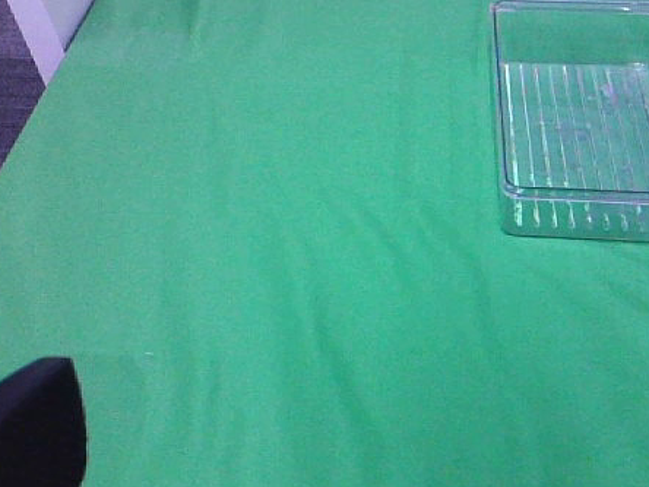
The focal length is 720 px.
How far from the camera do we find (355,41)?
1.893 ft

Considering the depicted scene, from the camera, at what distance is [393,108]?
52.6cm

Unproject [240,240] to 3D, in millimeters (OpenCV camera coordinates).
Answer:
(-52, -2, 457)

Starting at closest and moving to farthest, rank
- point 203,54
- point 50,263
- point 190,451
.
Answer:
point 190,451, point 50,263, point 203,54

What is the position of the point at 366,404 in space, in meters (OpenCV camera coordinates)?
(0.022, 0.085, 0.386)

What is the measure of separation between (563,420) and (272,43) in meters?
0.37

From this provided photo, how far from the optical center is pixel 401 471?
14.29 inches

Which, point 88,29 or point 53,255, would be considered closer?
point 53,255

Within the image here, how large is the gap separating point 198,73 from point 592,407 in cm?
37.0

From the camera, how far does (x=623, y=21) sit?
1.693ft

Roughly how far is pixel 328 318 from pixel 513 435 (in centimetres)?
12.0

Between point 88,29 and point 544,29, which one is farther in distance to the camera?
point 88,29

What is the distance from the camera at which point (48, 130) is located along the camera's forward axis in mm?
527

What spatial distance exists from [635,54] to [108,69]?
0.41 m

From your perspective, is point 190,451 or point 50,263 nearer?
point 190,451

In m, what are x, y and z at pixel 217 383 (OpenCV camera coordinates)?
(-0.057, 0.075, 0.398)

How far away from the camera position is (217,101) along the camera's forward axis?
1.770 feet

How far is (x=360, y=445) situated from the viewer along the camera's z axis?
0.37 m

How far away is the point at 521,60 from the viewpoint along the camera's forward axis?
0.55 meters

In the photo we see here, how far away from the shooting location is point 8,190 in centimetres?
49.3

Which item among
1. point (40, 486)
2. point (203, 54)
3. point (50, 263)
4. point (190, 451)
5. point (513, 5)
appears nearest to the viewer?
point (40, 486)

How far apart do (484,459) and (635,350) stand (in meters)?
0.11

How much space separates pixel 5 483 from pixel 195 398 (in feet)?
0.98
